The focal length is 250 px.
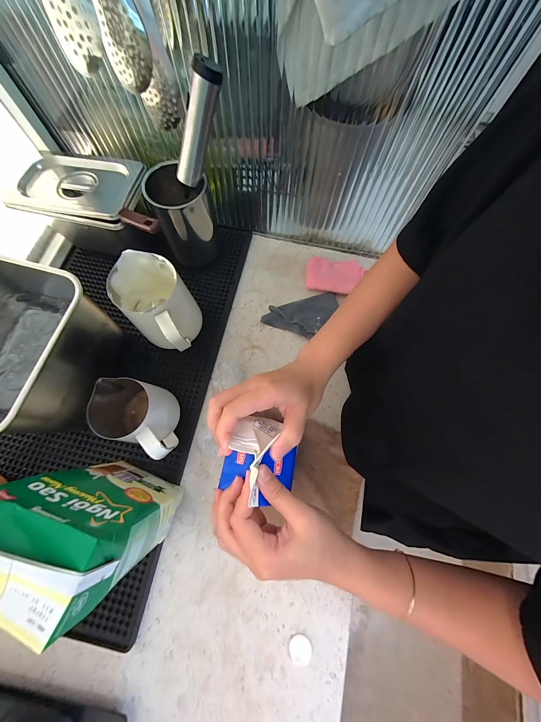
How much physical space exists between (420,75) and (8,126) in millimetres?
512

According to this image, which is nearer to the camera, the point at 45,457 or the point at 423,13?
the point at 423,13

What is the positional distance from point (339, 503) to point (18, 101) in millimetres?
649

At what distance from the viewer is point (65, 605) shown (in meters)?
0.157

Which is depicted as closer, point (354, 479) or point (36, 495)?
point (36, 495)

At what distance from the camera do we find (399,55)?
0.235 m

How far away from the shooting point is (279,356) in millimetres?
395

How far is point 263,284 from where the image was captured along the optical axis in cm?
43.2

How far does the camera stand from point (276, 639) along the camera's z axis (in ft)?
0.948

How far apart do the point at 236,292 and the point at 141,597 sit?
42.2 cm

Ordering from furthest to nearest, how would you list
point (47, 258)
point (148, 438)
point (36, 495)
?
point (47, 258) > point (148, 438) > point (36, 495)

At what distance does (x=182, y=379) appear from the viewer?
376 millimetres

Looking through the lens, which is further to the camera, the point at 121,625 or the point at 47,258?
the point at 47,258

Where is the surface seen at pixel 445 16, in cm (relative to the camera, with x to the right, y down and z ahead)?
(14.6, -28.7, 21.2)

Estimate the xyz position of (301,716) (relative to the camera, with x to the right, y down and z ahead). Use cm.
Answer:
(3.2, 37.1, 26.6)

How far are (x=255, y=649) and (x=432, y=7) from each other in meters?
0.631

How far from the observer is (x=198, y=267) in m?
0.424

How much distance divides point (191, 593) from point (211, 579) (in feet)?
0.086

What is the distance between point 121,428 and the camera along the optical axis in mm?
337

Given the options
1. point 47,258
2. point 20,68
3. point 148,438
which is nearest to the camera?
point 148,438

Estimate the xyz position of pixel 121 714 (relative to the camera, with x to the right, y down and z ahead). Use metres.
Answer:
(-0.152, 0.361, 0.260)

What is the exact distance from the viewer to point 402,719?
800 millimetres

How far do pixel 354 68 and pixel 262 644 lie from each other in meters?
0.610
